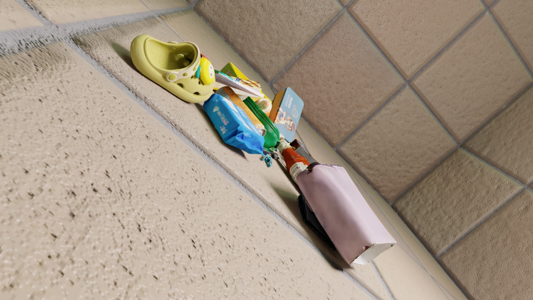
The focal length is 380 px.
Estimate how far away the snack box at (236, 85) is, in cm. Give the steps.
Endpoints: (215, 79), (263, 94)
Physical span: about 14.0 cm
Span in the image = sqrt((263 - 215)^2 + (94 - 79)^2) = 50 px
Depth = focal length * physical span / span in the image = 380 * 14.0 / 50 = 106.4 cm
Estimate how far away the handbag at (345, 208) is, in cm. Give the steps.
Endpoints: (312, 167), (375, 257)
Physical span: about 21.7 cm
Span in the image = sqrt((375 - 312)^2 + (257 - 167)^2) = 110 px
Depth = focal length * physical span / span in the image = 380 * 21.7 / 110 = 75.0 cm
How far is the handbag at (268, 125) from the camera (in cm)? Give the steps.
Endpoints: (249, 96), (273, 150)
Physical span: about 14.7 cm
Span in the image = sqrt((273 - 249)^2 + (150 - 96)^2) = 59 px
Depth = focal length * physical span / span in the image = 380 * 14.7 / 59 = 94.7 cm
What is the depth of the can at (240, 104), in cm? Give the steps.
Endpoints: (219, 89), (266, 132)
Physical span: about 14.6 cm
Span in the image = sqrt((266 - 219)^2 + (132 - 89)^2) = 64 px
Depth = focal length * physical span / span in the image = 380 * 14.6 / 64 = 86.7 cm
